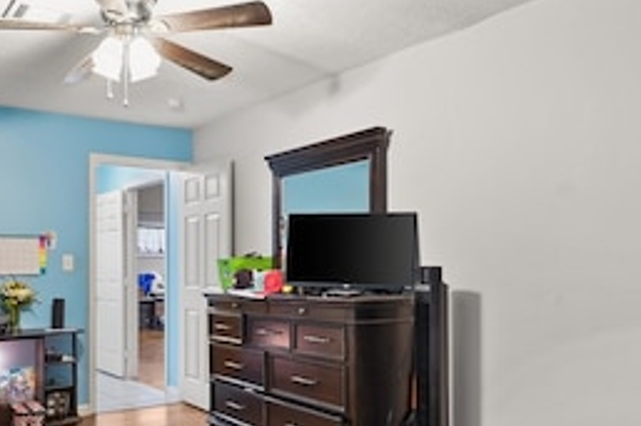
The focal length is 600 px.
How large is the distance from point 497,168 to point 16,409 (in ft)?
11.4

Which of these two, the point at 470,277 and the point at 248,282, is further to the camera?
the point at 248,282

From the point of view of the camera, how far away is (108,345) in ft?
20.5

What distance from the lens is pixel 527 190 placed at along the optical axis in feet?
10.5

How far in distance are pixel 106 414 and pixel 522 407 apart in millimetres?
3167

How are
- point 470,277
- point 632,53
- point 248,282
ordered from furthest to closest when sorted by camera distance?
point 248,282, point 470,277, point 632,53

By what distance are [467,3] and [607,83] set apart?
0.76 metres

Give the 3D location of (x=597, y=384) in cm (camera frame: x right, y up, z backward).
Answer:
(120, -79, -284)

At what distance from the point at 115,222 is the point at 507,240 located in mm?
4362

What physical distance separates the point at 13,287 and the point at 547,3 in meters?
3.80

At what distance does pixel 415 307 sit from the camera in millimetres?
3288

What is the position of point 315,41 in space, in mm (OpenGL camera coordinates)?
(-77, 954, -3582)

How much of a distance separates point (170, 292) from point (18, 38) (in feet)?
9.61

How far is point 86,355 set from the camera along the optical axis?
4.60 metres

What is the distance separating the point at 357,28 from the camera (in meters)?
3.45

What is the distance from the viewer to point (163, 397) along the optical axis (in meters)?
5.21

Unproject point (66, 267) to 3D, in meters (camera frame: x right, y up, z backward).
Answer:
(-2.13, -0.46, -4.63)

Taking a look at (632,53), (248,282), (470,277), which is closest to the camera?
(632,53)

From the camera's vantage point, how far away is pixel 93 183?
4.86 m

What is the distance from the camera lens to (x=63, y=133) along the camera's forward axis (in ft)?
15.5

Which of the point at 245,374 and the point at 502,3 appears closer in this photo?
the point at 502,3

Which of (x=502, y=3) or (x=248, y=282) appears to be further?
(x=248, y=282)

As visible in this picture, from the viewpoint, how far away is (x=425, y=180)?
3.69m
